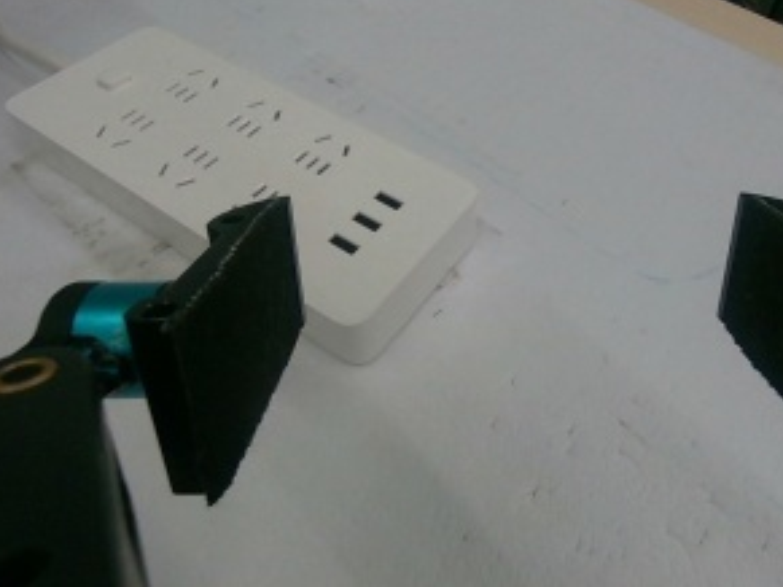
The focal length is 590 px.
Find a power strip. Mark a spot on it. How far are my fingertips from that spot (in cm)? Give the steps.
Where the fingertips would meet: at (511, 297), depth ≈ 11.2 cm
Power strip: at (187, 138), depth ≈ 25.9 cm
Ahead = object depth − fingertip depth = 25.9 − 11.2 = 14.7 cm
Right of the fingertips ≈ -13.2 cm
Down from the fingertips ≈ -6.2 cm
Straight-line distance = √(ahead² + right² + down²) = √(14.7² + (-13.2)² + (-6.2)²) = 20.7 cm
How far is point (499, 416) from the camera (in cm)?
21.7
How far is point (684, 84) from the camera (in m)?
0.347
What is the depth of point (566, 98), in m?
0.334
